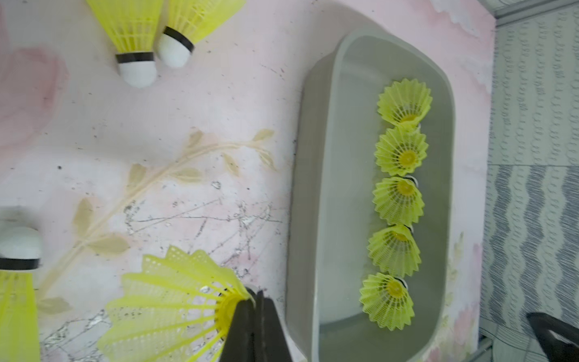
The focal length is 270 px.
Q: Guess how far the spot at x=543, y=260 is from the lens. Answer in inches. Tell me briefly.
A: The spot at x=543, y=260 is at a depth of 26.9 inches.
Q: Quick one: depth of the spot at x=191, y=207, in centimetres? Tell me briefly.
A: The z-distance from the camera to the spot at x=191, y=207 is 23.6 centimetres.
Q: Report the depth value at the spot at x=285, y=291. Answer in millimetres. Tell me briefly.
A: The range from the camera to the spot at x=285, y=291 is 312 millimetres.
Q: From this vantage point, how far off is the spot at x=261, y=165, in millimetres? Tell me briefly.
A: The estimated depth of the spot at x=261, y=165 from the camera is 280 millimetres.
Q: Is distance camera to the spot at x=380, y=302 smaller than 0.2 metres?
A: no
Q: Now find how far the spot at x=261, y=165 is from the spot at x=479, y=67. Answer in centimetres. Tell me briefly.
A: The distance separating the spot at x=479, y=67 and the spot at x=261, y=165 is roughly 59.1 centimetres.
